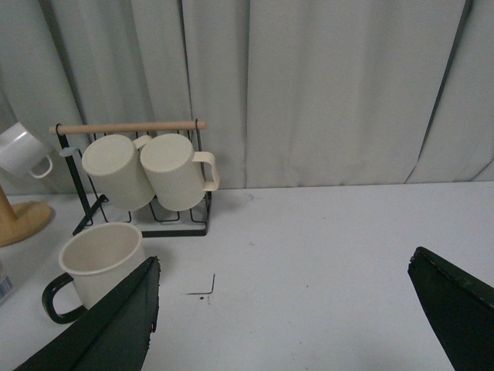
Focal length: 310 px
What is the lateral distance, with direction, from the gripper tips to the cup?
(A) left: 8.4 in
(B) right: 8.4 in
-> A
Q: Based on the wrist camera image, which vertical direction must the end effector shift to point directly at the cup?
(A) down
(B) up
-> A
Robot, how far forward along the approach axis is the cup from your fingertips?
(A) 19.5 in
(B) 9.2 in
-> B
